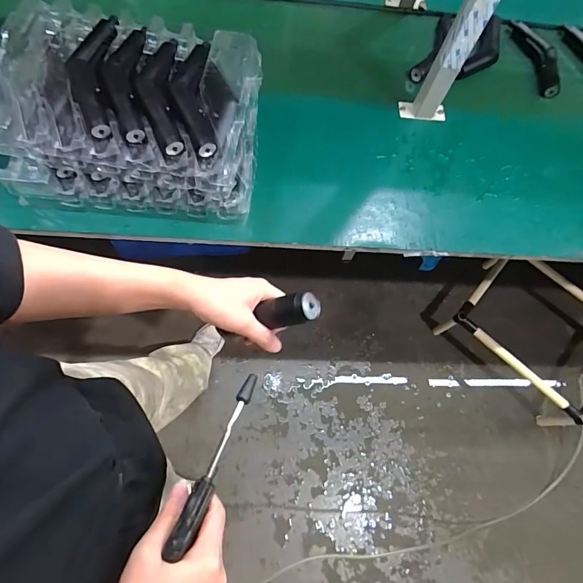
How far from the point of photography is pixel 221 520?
350mm

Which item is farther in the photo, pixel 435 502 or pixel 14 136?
pixel 435 502

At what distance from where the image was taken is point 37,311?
34.7cm

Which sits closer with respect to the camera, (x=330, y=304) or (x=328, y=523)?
(x=328, y=523)

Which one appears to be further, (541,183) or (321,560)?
(321,560)

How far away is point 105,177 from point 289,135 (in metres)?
0.352

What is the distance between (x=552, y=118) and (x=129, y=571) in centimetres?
106.8

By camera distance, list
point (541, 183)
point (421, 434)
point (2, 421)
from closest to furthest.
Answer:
point (2, 421), point (541, 183), point (421, 434)

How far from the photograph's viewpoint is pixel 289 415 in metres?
1.267

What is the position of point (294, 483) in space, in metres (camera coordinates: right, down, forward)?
(0.008, 0.593, 1.194)

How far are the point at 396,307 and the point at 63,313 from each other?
3.968 feet

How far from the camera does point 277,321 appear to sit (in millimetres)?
417

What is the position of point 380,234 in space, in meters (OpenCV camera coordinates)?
(0.164, -0.104, 0.707)

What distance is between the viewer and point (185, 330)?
1301 millimetres

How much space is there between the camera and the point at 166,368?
909mm

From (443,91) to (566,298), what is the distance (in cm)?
106.3

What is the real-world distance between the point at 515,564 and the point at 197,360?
3.612 ft

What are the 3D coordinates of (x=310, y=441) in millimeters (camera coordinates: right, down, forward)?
(61, 482, 1243)

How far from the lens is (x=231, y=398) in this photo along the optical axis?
1250 mm

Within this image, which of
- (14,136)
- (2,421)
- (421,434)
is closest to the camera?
(2,421)

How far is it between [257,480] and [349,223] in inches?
34.67

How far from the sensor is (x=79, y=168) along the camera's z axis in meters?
0.598

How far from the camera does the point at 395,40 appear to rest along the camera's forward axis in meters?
0.899
